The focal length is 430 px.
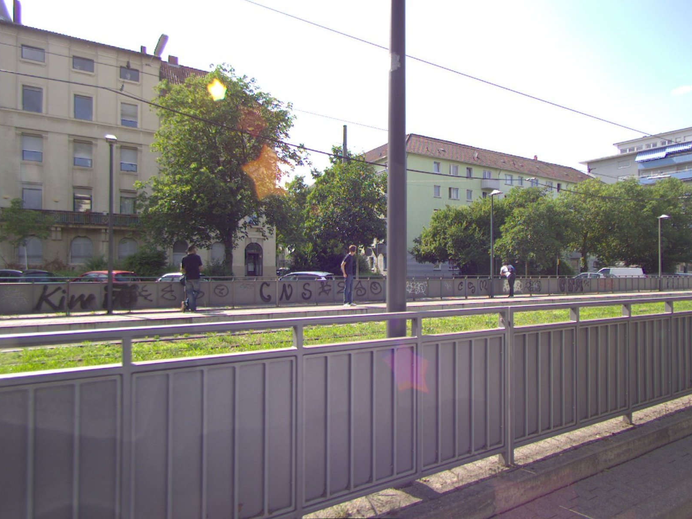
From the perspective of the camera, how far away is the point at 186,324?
10253 millimetres

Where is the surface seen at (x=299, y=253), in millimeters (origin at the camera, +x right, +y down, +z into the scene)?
(-3096, -407, 28427)

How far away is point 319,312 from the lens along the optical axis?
12018mm

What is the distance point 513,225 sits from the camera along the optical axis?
3266 centimetres

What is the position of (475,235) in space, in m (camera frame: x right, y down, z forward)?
(11.27, -1.99, 36.96)

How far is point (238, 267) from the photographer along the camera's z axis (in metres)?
39.1

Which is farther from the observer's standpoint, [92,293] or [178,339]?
[92,293]

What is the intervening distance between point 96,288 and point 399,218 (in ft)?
37.4

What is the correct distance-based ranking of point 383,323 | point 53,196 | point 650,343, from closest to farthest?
point 650,343, point 383,323, point 53,196

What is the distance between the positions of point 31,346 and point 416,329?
25.6ft

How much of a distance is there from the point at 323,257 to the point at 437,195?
2613 cm

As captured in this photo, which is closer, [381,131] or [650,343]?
[381,131]

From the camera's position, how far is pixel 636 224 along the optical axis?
43740mm

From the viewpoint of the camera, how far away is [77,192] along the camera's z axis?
3312 centimetres

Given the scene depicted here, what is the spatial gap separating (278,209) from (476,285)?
38.0ft

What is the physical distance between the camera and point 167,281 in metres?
12.3

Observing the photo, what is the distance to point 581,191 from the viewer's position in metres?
42.8

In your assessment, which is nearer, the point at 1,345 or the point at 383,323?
the point at 1,345

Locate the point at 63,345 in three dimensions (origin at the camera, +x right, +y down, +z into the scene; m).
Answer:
(-5.28, 1.55, 8.06)

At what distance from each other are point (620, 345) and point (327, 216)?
886 inches

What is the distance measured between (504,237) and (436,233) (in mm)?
6969

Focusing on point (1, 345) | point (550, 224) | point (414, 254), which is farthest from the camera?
point (414, 254)

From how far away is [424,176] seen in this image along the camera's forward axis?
50.2 metres
